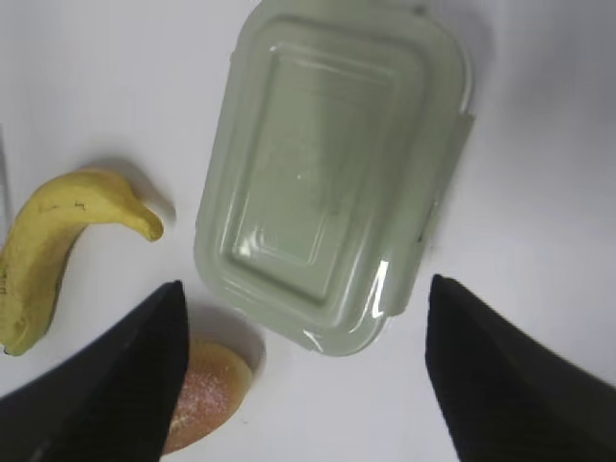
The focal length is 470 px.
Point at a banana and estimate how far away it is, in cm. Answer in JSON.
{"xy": [89, 196], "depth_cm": 28.9}
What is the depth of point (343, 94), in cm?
18.0
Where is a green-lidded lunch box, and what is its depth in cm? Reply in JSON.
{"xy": [345, 124], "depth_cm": 18.2}
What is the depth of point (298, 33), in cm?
18.4
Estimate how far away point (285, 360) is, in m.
0.277
